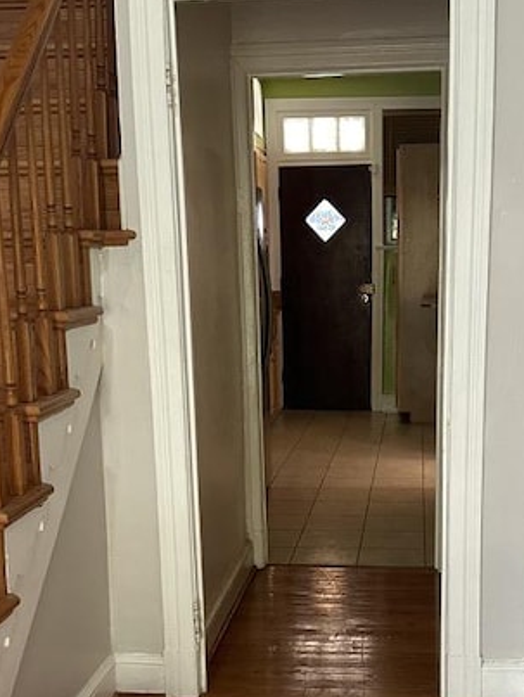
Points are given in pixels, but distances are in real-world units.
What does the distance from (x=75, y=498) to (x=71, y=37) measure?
3.99 feet

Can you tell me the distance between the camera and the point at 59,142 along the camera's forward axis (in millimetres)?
2892

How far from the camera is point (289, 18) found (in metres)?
4.14

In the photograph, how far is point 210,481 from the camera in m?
3.70

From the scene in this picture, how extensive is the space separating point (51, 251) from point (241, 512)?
1.92 meters

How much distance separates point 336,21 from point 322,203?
4.22 m

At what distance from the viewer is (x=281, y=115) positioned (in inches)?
325

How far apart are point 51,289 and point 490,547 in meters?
1.42

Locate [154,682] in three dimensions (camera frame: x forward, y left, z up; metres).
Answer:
(3.19, 0.33, -1.03)

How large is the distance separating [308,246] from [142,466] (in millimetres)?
5332

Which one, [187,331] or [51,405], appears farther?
[187,331]

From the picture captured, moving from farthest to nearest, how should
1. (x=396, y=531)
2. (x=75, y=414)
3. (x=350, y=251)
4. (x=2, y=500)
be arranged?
1. (x=350, y=251)
2. (x=396, y=531)
3. (x=75, y=414)
4. (x=2, y=500)

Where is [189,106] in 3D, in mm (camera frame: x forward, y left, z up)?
(3542, 230, 769)

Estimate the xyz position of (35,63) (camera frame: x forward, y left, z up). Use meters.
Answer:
(2.55, 0.52, 0.64)

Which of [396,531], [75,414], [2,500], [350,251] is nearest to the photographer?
[2,500]

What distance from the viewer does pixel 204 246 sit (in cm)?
368

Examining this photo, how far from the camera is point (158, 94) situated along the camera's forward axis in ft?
9.89

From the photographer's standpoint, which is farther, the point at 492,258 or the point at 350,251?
the point at 350,251

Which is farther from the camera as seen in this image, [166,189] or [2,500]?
[166,189]

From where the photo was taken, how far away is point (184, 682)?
3.15m

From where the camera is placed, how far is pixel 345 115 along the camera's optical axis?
814cm

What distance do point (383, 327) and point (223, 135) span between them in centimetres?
437

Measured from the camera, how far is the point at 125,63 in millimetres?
3045
